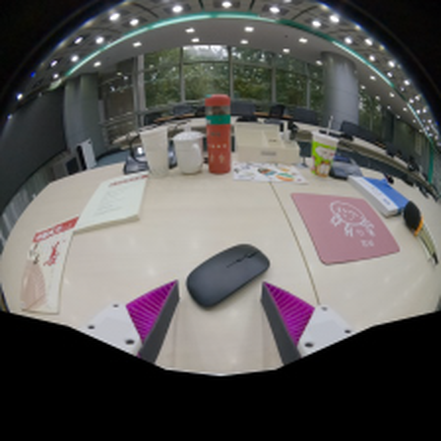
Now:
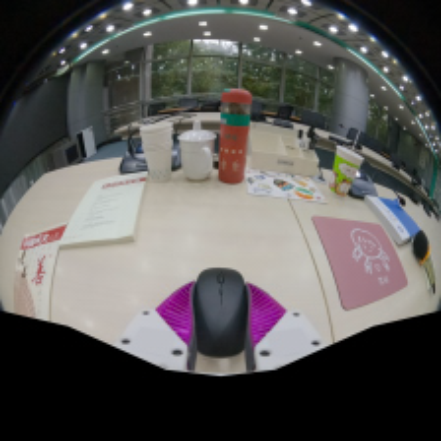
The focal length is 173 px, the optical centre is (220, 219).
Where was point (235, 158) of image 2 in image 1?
[220, 151]
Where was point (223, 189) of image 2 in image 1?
[213, 179]
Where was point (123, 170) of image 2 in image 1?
[126, 171]
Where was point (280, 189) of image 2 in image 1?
[263, 175]
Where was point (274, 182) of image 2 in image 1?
[258, 170]
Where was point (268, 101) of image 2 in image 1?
[262, 102]
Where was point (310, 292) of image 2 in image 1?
[286, 248]
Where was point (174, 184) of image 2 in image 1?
[171, 178]
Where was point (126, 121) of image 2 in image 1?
[124, 132]
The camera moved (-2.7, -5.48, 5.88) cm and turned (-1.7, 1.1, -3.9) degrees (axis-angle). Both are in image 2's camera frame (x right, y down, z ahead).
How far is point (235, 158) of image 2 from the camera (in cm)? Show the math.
Match in image 1: (220, 151)
Lens distortion: small
Corrected for the turn = (220, 151) rotated by (1.7, -1.1, 3.9) degrees = (222, 145)
Parallax in x = 222 − 235 = -13 px
Pixels from centre = 222 − 220 = 2 px
Depth = (focal length × move right − pixels from centre × move ahead) ÷ parallax = (173 × (-2.7) − 2 × 5.88) ÷ (-13) = (-467.1 − 11.76) ÷ (-13) = -478.86 ÷ (-13) = 36.8 cm
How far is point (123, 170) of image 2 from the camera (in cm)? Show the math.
Match in image 1: (126, 171)
Lens distortion: too large to triangulate
Depth ≈ 43.5 cm
